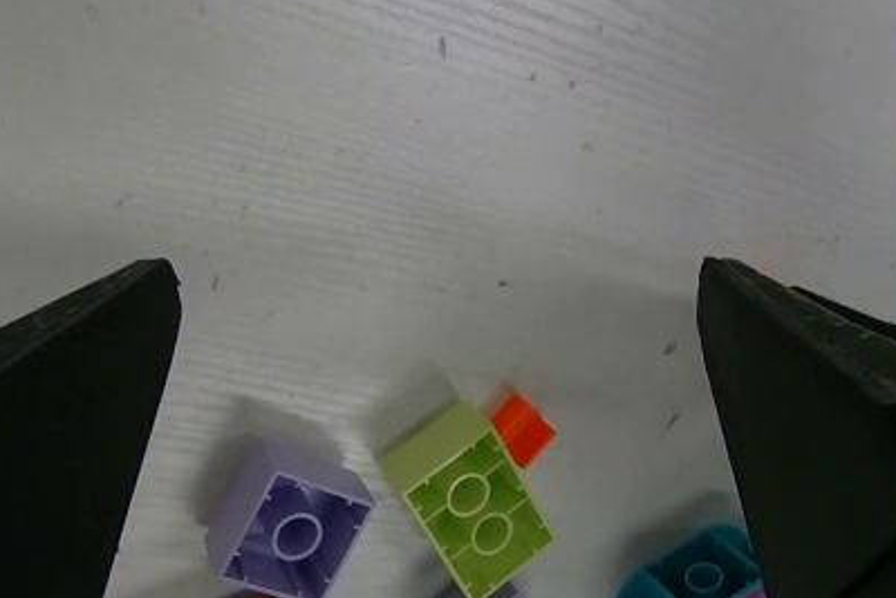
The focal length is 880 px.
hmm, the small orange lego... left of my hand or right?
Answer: Right, as far as I can tell.
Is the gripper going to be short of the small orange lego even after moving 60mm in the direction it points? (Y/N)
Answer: N
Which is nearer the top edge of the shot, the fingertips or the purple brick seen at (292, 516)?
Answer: The fingertips are nearer the top of the shot than the purple brick seen at (292, 516).
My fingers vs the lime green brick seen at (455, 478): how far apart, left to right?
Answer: 3mm right or so.
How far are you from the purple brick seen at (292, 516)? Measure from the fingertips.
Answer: Around 109mm to the purple brick seen at (292, 516).
